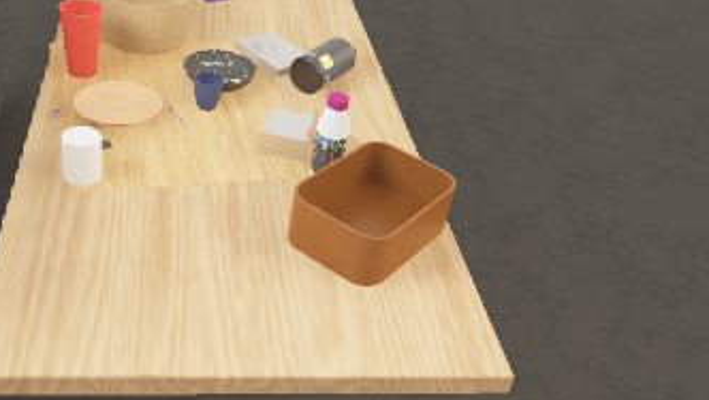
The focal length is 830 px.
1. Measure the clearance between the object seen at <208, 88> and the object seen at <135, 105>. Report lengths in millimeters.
53 mm
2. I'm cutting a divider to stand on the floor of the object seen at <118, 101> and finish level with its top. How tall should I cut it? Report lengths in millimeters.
13 mm
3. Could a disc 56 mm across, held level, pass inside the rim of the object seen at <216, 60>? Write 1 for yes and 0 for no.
1
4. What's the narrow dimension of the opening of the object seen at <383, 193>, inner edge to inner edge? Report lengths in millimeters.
137 mm
